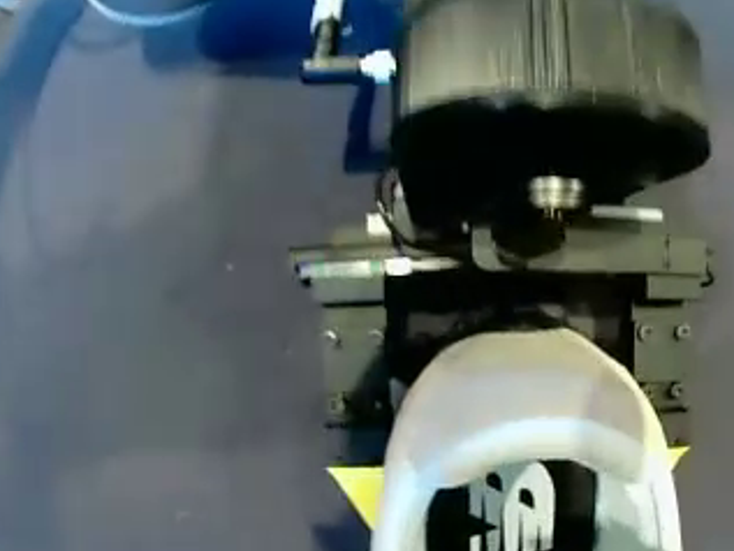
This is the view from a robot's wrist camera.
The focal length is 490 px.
Question: Which object, the insole at pixel <503, 519> or the point at <151, 403>, has more distance to the camera? Reply in plain English.
Answer: I think the point at <151, 403>.

Question: how far behind the point at <670, 267>, depth-wise, is the point at <246, 429>? Reply in plain English.
Answer: Around 8.1 cm, I think.

Question: What is the depth value of the point at <334, 179>? Reply in plain English.
Answer: Estimated at 22.5 cm.

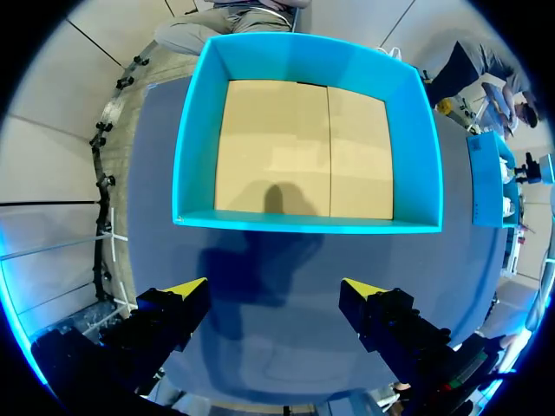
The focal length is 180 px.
Question: Which object, the point at <278, 302> or the point at <188, 223>, has more distance to the camera? Reply in plain English.
Answer: I think the point at <278, 302>.

Question: how far behind the point at <274, 159>, depth-wise, is the point at <151, 83>? Reply in plain English.
Answer: Around 71.7 cm, I think.

Question: What is the depth value of the point at <418, 271>? Reply in plain English.
Answer: Estimated at 33.9 cm.

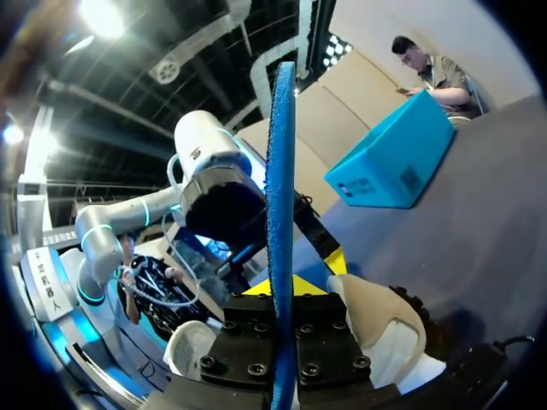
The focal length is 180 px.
Question: Which object, the point at <407, 219> or the point at <313, 138>, has more distance to the camera? Reply in plain English.
Answer: I think the point at <313, 138>.

Question: What is the depth value of the point at <145, 119>? Reply in plain English.
Answer: Estimated at 290.8 cm.

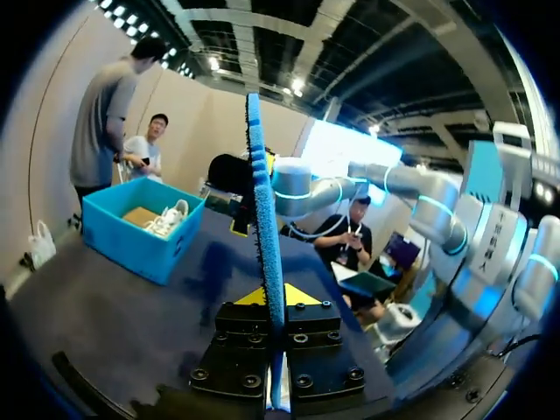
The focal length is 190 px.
Question: Which object, the point at <138, 109> or the point at <185, 325>, has more distance to the camera? Reply in plain English.
Answer: I think the point at <138, 109>.

Question: What is the depth value of the point at <152, 168>? Reply in plain English.
Answer: Estimated at 142.9 cm.

